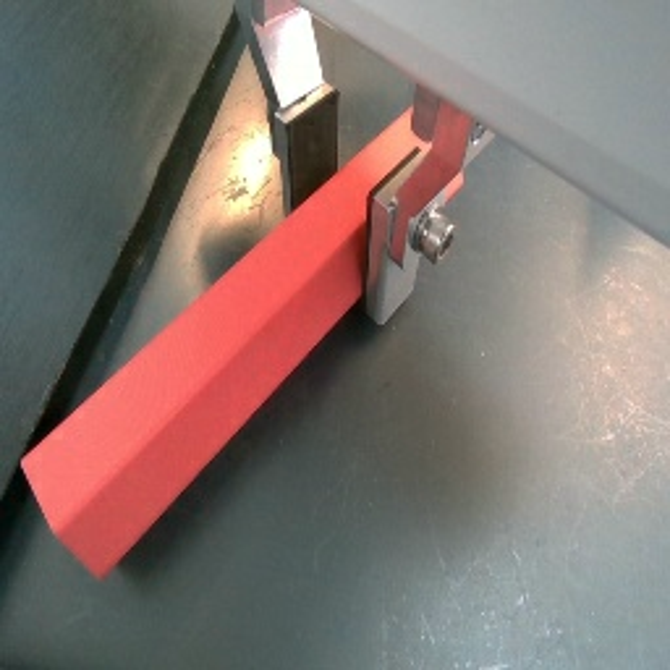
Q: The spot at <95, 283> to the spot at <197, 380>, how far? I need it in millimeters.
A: Straight line: 53 mm.
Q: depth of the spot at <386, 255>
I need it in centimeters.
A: Approximately 13.4 cm.
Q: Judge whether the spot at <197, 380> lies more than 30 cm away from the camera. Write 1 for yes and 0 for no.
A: 0
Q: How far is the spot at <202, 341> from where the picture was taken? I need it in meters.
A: Maybe 0.120 m.
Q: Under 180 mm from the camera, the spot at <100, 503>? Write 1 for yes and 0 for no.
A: 1
